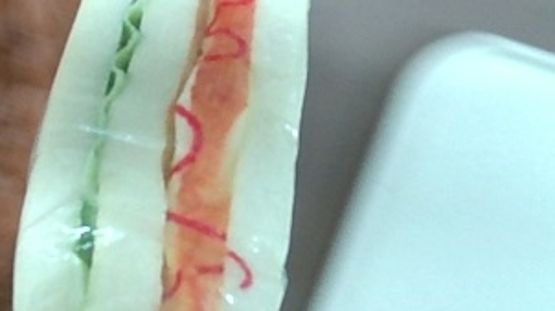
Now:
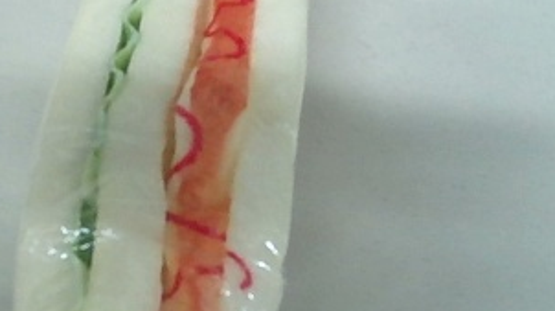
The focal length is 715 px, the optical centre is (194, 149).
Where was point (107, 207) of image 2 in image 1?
moved
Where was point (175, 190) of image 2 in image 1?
moved
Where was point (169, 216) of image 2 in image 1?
moved
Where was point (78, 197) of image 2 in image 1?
moved
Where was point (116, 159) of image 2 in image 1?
moved
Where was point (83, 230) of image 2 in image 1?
moved
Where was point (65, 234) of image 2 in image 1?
moved
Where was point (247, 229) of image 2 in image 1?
moved
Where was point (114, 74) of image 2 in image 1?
moved
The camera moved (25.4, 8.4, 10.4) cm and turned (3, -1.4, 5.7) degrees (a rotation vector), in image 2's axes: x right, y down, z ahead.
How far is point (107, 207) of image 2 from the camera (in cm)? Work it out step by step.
In image 1: it moved, so can't triangulate
Estimated depth ≈ 12.7 cm
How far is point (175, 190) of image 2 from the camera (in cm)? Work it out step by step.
In image 1: it moved, so can't triangulate
Estimated depth ≈ 13.0 cm
